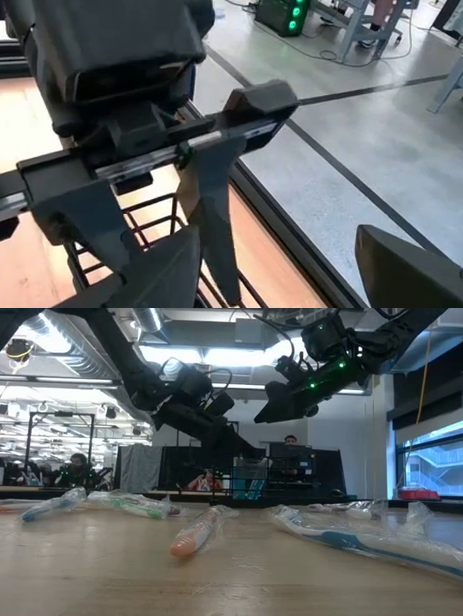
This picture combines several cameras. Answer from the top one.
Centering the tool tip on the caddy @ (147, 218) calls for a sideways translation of 11.0cm to the left.
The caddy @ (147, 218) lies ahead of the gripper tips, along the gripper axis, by 20.3cm.
